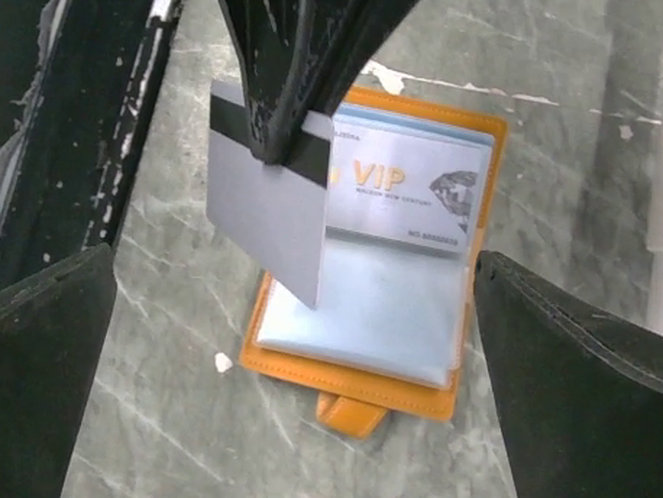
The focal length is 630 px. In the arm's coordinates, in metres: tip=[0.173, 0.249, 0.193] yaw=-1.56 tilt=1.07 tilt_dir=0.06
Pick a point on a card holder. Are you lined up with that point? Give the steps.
Card holder: pixel (368, 349)
Going straight down, the gripper lands at: (304, 274)
Offset right in the image ≈ 0.016 m
Offset up in the image ≈ -0.027 m
Image right, in the arm's axes = (cos(yaw), sin(yaw)) = (cos(-1.56), sin(-1.56)) = (0.011, -1.000)
Image up, in the arm's axes = (-sin(yaw), cos(yaw)) = (1.000, 0.011)
Move = offset right × image right + offset up × image up = 0.016 × (0.011, -1.000) + (-0.027) × (1.000, 0.011) = (-0.027, -0.016) m
Goal = tip + move = (0.173, 0.249) + (-0.027, -0.016) = (0.146, 0.233) m
Distance to move = √((-0.027)² + (-0.016)²) = 0.031 m
Lined up (within 0.02 m)? 0.031 ≥ 0.02, so no
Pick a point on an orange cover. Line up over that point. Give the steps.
Orange cover: pixel (359, 394)
Going straight down, the gripper lands at: (304, 274)
Offset right in the image ≈ 0.011 m
Offset up in the image ≈ -0.047 m
Image right, in the arm's axes = (cos(yaw), sin(yaw)) = (cos(-1.56), sin(-1.56)) = (0.011, -1.000)
Image up, in the arm's axes = (-sin(yaw), cos(yaw)) = (1.000, 0.011)
Move = offset right × image right + offset up × image up = 0.011 × (0.011, -1.000) + (-0.047) × (1.000, 0.011) = (-0.047, -0.012) m
Goal = tip + move = (0.173, 0.249) + (-0.047, -0.012) = (0.126, 0.237) m
Distance to move = √((-0.047)² + (-0.012)²) = 0.049 m
Lined up already (within 0.02 m)? 0.049 ≥ 0.02, so no
